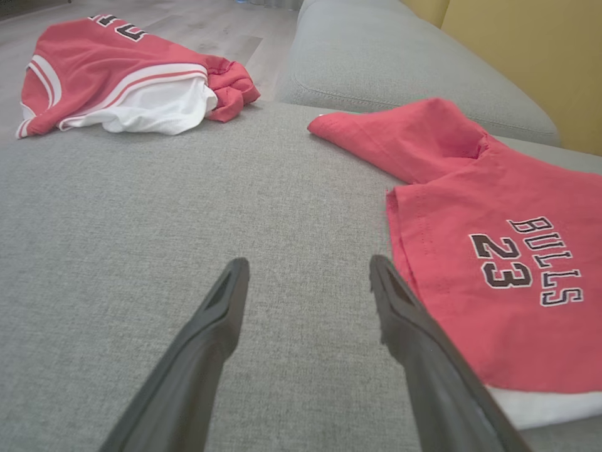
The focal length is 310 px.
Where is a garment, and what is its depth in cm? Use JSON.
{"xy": [114, 77], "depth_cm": 28.6}
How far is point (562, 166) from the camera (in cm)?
32.7
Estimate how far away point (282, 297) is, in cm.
16.5
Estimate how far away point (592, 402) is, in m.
0.140
